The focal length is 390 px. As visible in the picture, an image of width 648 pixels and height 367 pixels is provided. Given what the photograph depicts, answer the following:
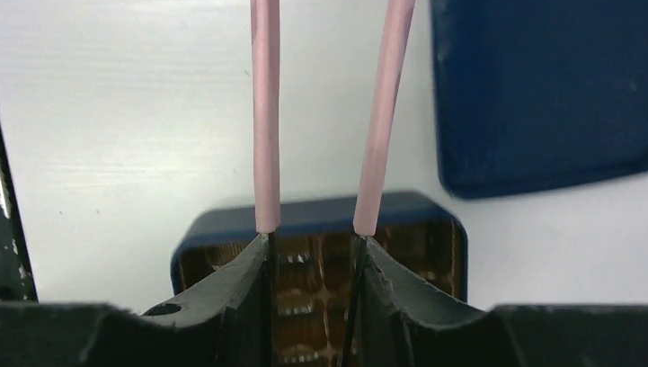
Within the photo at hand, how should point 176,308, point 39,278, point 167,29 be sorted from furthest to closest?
point 39,278
point 167,29
point 176,308

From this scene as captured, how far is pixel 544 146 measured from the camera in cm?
29.0

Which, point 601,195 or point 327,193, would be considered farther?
point 601,195

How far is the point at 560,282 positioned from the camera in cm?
32.2

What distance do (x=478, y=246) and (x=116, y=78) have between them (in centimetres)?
28.8

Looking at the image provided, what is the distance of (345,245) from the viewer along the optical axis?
244 millimetres

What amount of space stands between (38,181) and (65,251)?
53 millimetres

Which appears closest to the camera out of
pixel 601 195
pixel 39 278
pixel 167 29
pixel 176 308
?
pixel 176 308

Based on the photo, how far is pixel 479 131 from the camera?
28.2 centimetres

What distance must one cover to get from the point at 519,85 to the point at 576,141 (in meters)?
0.064

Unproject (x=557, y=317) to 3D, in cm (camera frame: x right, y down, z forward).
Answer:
(2.0, 1.2, 3.4)

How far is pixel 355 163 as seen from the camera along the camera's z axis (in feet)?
0.921

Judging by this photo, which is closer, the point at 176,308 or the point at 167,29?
the point at 176,308

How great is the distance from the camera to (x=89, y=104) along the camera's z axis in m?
0.252

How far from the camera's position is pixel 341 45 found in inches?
10.29

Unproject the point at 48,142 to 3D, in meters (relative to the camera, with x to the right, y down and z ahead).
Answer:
(-0.183, -0.027, 0.254)

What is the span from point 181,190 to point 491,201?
0.229 m

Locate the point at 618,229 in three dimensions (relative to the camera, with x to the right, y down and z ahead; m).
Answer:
(0.240, 0.038, 0.317)

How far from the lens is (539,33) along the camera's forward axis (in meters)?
0.271

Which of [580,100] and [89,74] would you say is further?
[580,100]

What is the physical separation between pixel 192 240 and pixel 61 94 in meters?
0.130

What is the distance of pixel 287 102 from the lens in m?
0.266

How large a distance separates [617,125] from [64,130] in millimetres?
395
